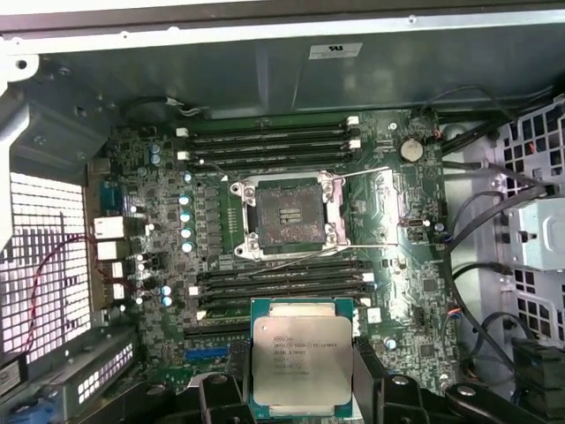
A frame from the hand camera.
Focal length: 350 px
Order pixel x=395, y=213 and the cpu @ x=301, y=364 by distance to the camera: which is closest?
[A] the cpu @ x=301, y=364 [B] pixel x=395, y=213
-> A
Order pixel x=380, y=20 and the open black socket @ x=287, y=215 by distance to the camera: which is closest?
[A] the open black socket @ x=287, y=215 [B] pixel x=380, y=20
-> B
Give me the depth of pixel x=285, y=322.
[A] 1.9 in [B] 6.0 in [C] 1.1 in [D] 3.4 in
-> B
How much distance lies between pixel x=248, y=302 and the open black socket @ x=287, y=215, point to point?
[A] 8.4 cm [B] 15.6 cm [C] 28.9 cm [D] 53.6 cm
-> A
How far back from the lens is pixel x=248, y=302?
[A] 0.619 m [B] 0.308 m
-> B
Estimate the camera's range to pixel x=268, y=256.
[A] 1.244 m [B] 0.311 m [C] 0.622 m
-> B
